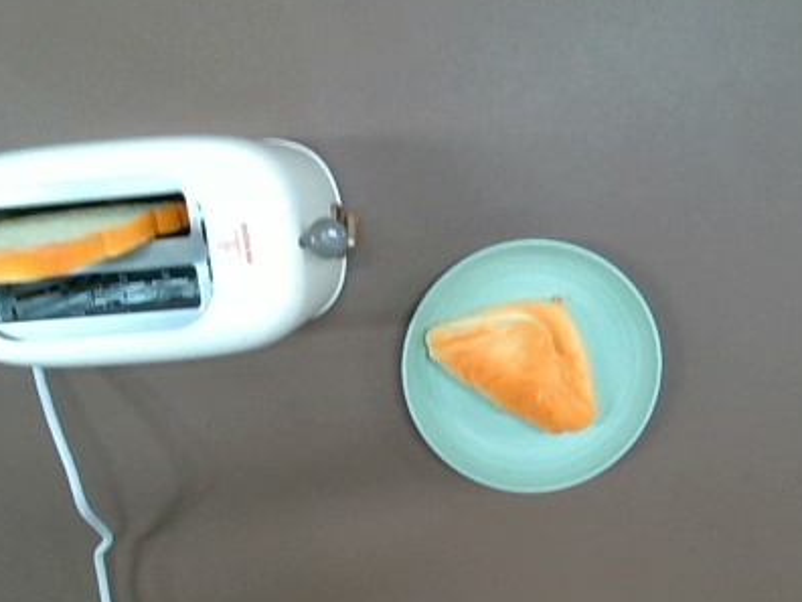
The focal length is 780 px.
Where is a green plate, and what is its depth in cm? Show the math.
Location: (493, 446)
Edges: (402, 365), (661, 365)
Apparent size = 661 - 402 = 259 px
Actual size ≈ 20.2 cm
Distance = focal length * actual size / apparent size = 780 * 20.2 / 259 = 60.8 cm
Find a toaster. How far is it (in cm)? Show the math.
Location: (254, 268)
Edges: (134, 141), (150, 361)
Apparent size = sqrt((150 - 134)^2 + (361 - 141)^2) = 221 px
Actual size ≈ 12.7 cm
Distance = focal length * actual size / apparent size = 780 * 12.7 / 221 = 44.8 cm
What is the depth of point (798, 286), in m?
0.60
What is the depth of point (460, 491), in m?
0.65
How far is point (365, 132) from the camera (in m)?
0.58
